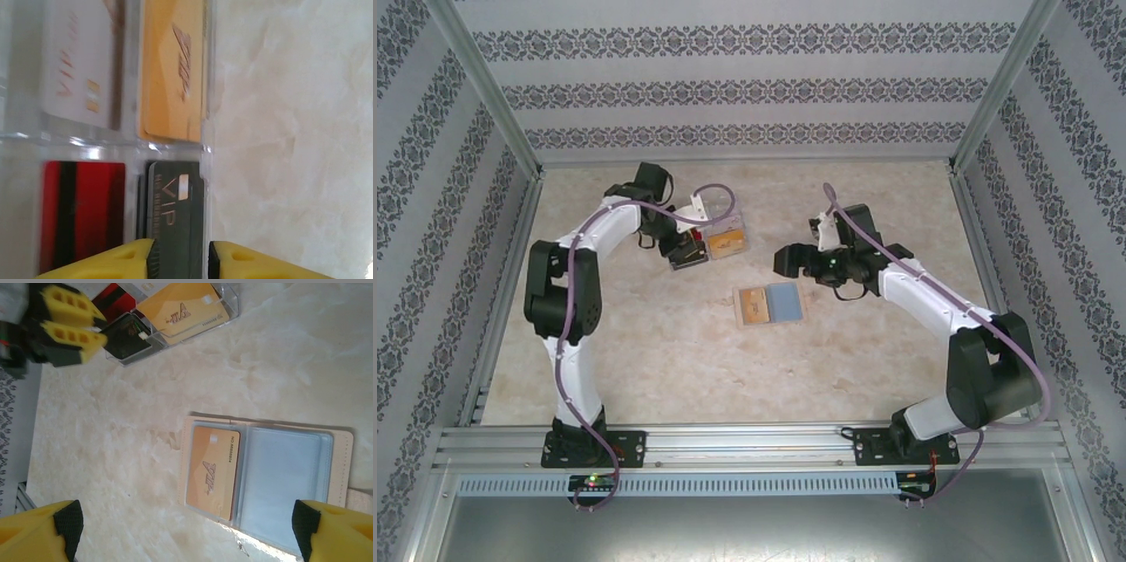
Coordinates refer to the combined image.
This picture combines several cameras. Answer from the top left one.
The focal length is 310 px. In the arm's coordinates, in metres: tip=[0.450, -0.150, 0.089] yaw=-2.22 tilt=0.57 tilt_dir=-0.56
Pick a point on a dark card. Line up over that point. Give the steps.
Dark card: at (176, 196)
Going straight down, the gripper lands at: (189, 231)
Gap right in the image: about -0.005 m
Gap up in the image: about 0.016 m
Image right, in the arm's axes = (cos(yaw), sin(yaw)) = (cos(-2.22), sin(-2.22)) = (-0.605, -0.797)
Image up, in the arm's axes = (-sin(yaw), cos(yaw)) = (0.797, -0.605)
Move = gap right * image right + gap up * image up = -0.005 * (-0.605, -0.797) + 0.016 * (0.797, -0.605) = (0.016, -0.006) m
New position = tip + move = (0.450, -0.150) + (0.016, -0.006) = (0.466, -0.156) m
Length of the move = sqrt(0.016^2 + (-0.006)^2) = 0.017 m
Lined up before the move (within 0.02 m)? 0.017 < 0.02, so yes
